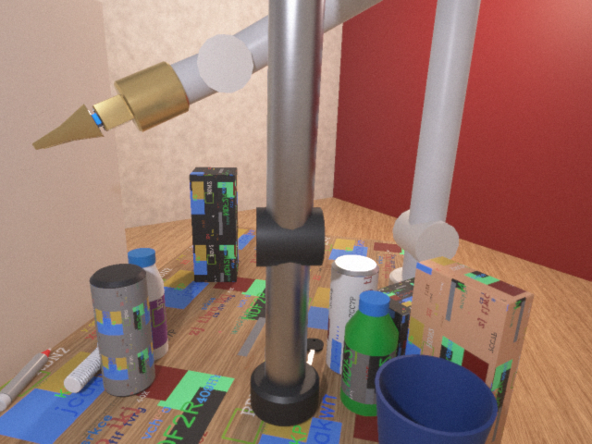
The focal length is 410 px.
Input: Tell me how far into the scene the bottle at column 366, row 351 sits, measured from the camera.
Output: 15.5 inches
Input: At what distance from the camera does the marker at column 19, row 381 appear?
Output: 16.9 inches
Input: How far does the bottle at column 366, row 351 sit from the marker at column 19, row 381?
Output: 14.3 inches
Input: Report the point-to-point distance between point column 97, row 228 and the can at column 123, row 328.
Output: 25.8 inches
